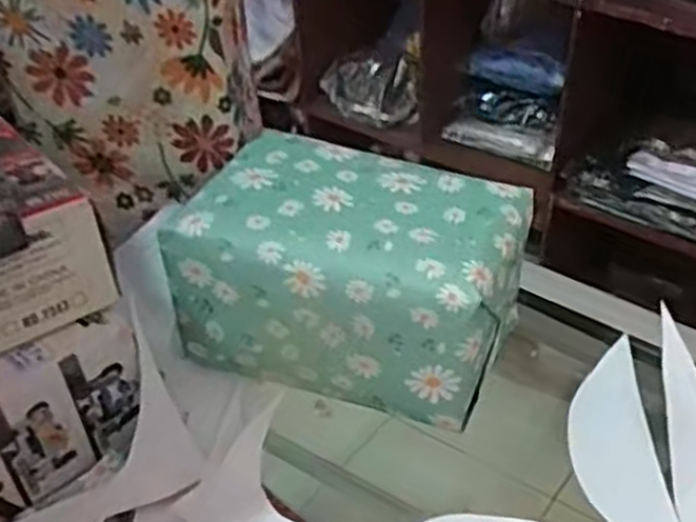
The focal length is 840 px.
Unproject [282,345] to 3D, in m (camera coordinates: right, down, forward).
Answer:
(-0.027, 0.039, 0.375)

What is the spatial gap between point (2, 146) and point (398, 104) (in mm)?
1292

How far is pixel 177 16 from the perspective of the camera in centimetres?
39.1

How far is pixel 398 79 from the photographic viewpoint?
1.579 metres

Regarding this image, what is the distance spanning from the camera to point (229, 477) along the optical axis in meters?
0.351

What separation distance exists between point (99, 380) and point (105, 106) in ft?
0.444

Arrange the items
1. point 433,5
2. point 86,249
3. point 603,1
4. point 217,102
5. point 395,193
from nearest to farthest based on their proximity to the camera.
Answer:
point 86,249, point 395,193, point 217,102, point 603,1, point 433,5

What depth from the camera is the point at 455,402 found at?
0.356 metres

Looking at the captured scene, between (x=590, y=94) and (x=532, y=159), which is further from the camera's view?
(x=532, y=159)

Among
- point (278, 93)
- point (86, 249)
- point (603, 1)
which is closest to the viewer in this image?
point (86, 249)

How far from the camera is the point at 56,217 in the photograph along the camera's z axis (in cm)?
32.5

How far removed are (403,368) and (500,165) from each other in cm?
124.0

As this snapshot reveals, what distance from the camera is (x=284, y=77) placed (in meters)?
1.642

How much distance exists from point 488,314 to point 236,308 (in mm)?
109

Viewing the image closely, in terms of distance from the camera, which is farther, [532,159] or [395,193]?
[532,159]

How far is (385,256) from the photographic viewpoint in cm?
34.4

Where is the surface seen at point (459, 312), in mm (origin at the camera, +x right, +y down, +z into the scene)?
(45, 21, 327)

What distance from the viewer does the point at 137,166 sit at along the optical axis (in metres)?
0.437

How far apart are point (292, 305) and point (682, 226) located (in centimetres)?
104.8

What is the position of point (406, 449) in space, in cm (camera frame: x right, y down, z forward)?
(13.3, 42.1, 181.9)

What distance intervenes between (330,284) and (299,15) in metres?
1.323

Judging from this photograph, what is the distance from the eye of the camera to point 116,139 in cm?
42.9

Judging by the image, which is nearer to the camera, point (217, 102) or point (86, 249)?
point (86, 249)
